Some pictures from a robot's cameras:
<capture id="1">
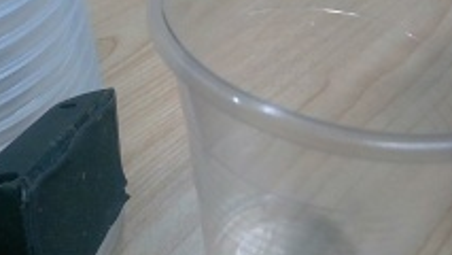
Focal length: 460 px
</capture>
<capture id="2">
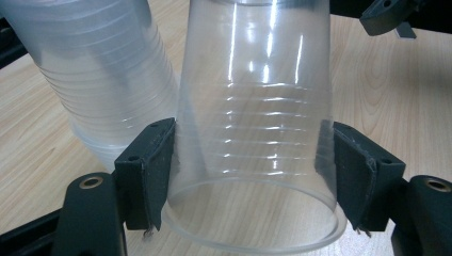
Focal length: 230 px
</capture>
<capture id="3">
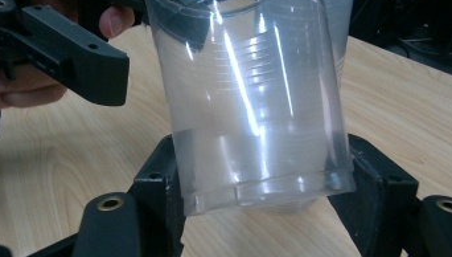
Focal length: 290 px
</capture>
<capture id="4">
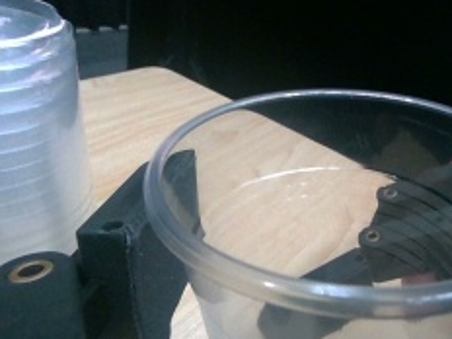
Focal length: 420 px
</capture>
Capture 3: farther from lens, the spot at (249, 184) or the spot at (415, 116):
the spot at (415, 116)
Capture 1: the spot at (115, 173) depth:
101 millimeters
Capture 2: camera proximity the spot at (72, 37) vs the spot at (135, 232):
the spot at (72, 37)
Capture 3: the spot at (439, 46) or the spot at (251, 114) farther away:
the spot at (439, 46)
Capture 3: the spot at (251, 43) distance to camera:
77 millimeters
